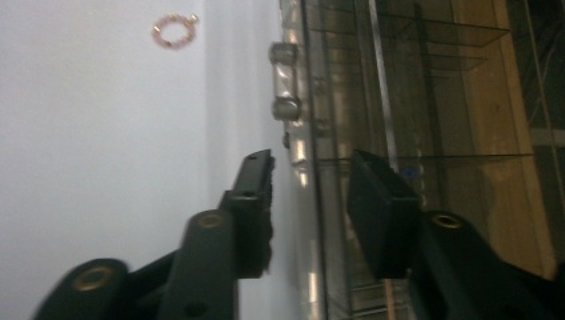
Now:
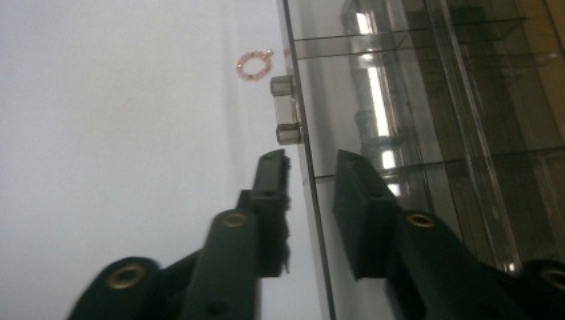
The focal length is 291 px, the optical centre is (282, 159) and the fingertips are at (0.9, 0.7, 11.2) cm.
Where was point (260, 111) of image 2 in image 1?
[178, 85]
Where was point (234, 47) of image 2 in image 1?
[151, 6]
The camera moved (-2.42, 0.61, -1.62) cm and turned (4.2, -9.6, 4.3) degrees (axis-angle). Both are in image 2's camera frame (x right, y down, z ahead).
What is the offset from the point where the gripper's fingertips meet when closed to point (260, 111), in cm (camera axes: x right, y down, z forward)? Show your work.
Match in image 1: (178, 85)
Lens distortion: small
Corrected for the turn = (178, 85) rotated by (-4.2, 9.6, -4.3) degrees = (227, 116)
Shift in x = 227 - 260 = -33 px
Pixels from centre = 227 - 282 = -55 px
Depth = (focal length · move right - pixels from centre · move ahead) / shift = (291 · (-2.42) - (-55) · (-1.62)) / (-33) = (-704.22 - 89.1) / (-33) = -793.32 / (-33) = 24.0 cm
Right of the camera = (x - centre x) · depth / focal length = (260 - 282) · 24.0 / 291 = -1.8 cm
Down from the camera = (y - centre y) · depth / focal length = (111 - 159) · 24.0 / 291 = -4.0 cm
From the fingertips = (right, down, depth) - fingertips = (-1.8, -4.0, 24.0) - (0.9, 0.7, 11.2) = (-2.7, -4.7, 12.8) cm
Between the fingers? no
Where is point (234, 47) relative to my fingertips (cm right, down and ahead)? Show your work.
Match in image 1: (151, 6)
Lens distortion: small
Corrected for the turn = (151, 6) rotated by (-4.2, 9.6, -4.3) degrees = (200, 48)
Shift in x = 200 - 234 = -34 px
Pixels from centre = 200 - 282 = -82 px
Depth = (focal length · move right - pixels from centre · move ahead) / shift = (291 · (-2.42) - (-82) · (-1.62)) / (-34) = (-704.22 - 132.84) / (-34) = -837.06 / (-34) = 24.6 cm
Right of the camera = (x - centre x) · depth / focal length = (234 - 282) · 24.6 / 291 = -4.1 cm
Down from the camera = (y - centre y) · depth / focal length = (47 - 159) · 24.6 / 291 = -9.5 cm
From the fingertips = (right, down, depth) - fingertips = (-4.1, -9.5, 24.6) - (0.9, 0.7, 11.2) = (-5.0, -10.2, 13.4) cm
Between the fingers? no
